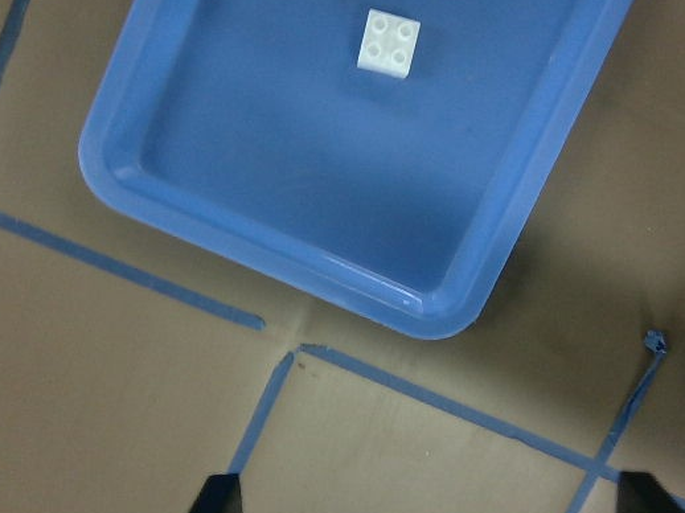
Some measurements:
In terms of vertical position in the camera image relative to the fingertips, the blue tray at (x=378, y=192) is further up.
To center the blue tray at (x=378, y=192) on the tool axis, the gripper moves 0.6 in to the left and 3.0 in up.
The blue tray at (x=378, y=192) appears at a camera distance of 16.5 in.
